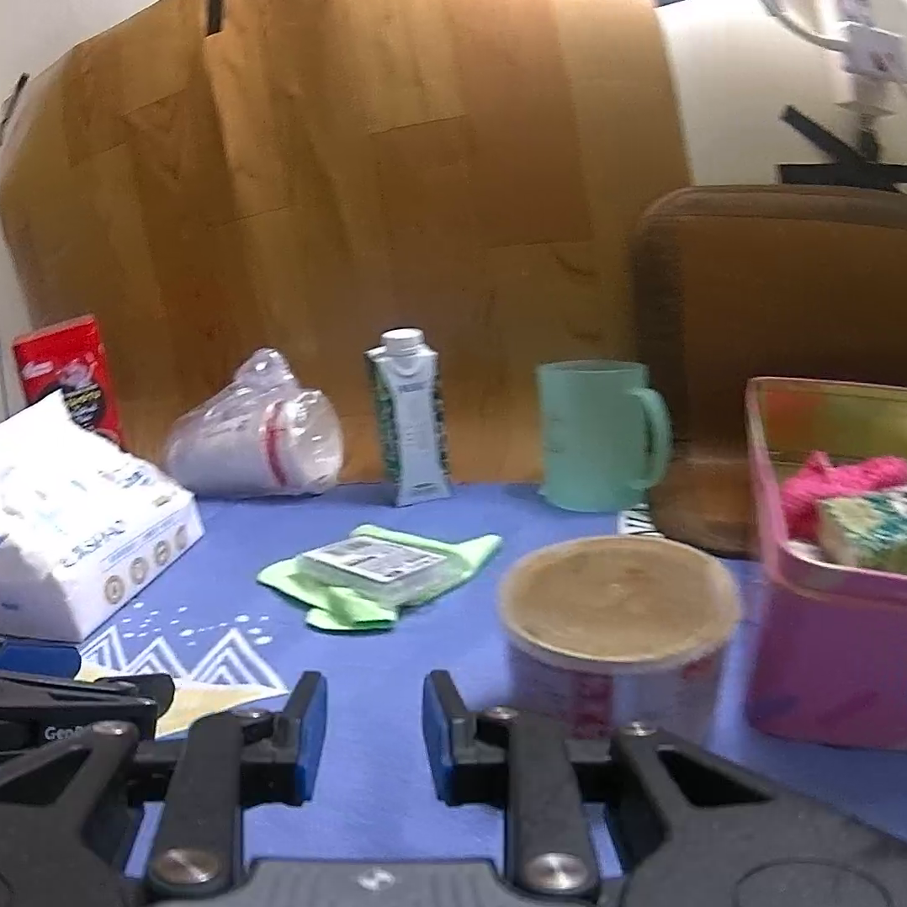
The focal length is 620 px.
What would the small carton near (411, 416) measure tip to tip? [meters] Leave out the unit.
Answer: 0.131
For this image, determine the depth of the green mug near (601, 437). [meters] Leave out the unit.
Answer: 0.392
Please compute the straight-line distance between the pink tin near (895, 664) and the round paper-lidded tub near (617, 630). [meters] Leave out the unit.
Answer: 0.099
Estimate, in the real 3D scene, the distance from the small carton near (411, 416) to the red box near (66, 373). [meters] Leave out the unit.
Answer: 0.334
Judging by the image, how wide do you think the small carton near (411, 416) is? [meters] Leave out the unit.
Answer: 0.047
